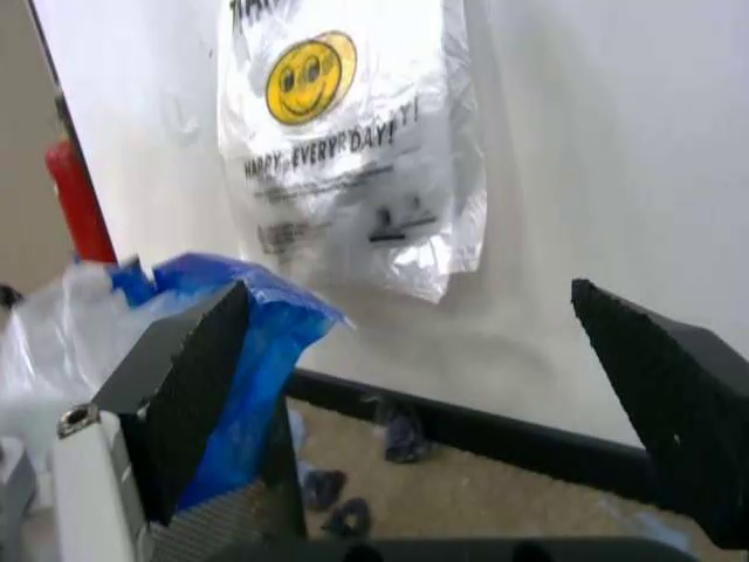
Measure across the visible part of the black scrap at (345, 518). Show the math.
Physical span: about 5.4 cm
Opposite edges: (329, 518), (370, 518)
Span in pixels = 370 - 329 = 41 px
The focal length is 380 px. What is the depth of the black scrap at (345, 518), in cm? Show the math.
Depth = focal length * physical span / span in pixels = 380 * 5.4 / 41 = 50.0 cm
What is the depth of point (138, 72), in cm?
67.6
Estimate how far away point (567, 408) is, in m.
0.419
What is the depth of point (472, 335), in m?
0.454
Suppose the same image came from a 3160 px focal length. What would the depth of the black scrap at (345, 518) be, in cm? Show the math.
Depth = focal length * physical span / span in pixels = 3160 * 5.4 / 41 = 416.2 cm
